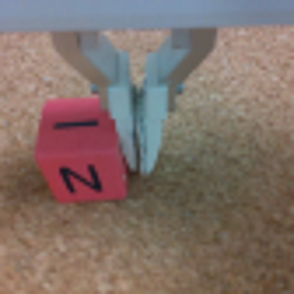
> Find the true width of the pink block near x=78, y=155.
About 3.2 centimetres, judging by the image.
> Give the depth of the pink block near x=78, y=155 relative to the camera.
Maybe 14.4 centimetres.
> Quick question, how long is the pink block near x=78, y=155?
close to 4.6 centimetres
